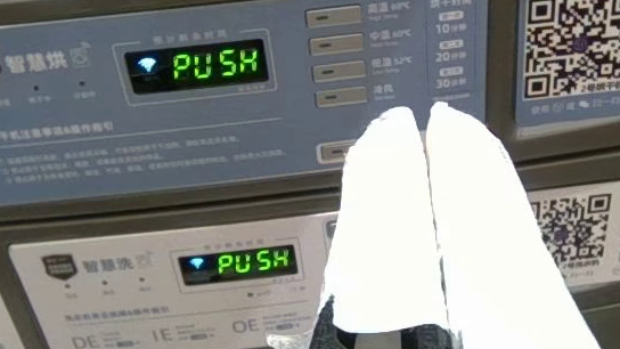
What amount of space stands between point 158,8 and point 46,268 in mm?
184

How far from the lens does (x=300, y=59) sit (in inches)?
15.05

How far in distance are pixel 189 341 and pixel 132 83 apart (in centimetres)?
18.9

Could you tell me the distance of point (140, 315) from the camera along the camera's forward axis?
18.91 inches

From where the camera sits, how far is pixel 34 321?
1.584 feet

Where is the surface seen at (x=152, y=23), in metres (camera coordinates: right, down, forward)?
(-0.075, -0.073, 0.367)

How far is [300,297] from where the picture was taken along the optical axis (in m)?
0.479

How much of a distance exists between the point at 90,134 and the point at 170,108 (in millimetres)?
45

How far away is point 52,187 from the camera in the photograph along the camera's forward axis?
0.422m

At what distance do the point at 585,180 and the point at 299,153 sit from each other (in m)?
0.177

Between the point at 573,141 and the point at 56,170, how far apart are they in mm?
290

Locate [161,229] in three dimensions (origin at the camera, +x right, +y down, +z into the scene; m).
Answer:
(-0.085, 0.032, 0.444)

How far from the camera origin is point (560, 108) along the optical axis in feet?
1.368

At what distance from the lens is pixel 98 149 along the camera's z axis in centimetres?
40.8

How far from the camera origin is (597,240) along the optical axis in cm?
47.7

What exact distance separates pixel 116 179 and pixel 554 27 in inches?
9.83

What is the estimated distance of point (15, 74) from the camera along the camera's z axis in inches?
15.04

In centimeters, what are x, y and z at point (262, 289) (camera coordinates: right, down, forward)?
(-2.8, 7.1, 47.1)
